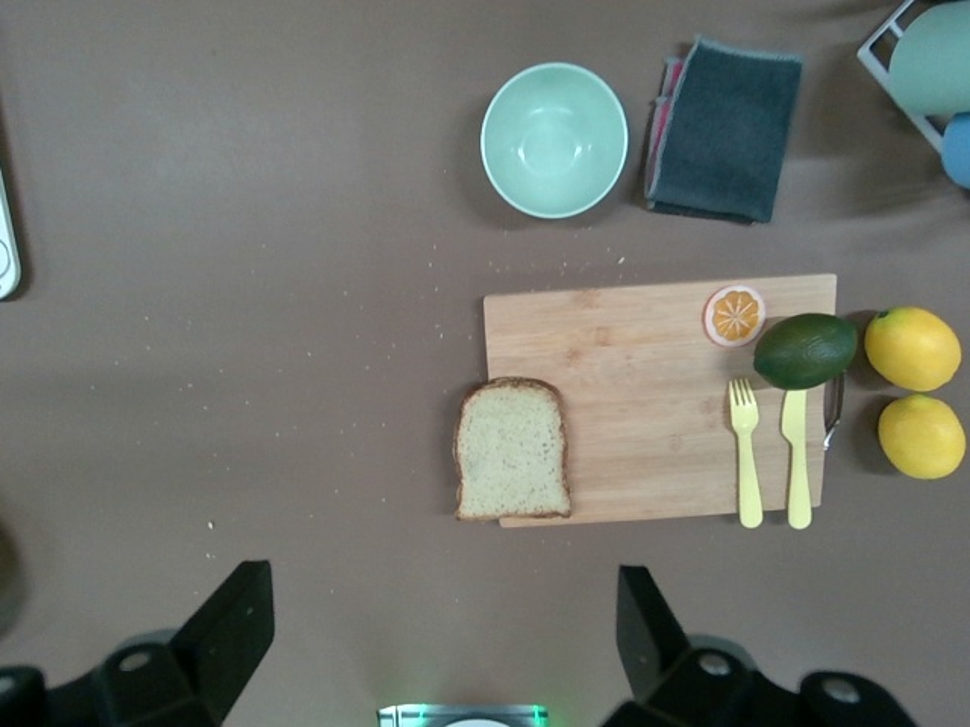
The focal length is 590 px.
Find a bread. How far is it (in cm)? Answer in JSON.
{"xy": [510, 432], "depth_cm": 55.9}
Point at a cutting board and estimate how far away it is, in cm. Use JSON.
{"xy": [631, 359], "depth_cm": 55.8}
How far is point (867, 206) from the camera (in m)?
0.536
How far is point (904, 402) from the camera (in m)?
0.551
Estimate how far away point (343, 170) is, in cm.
53.5
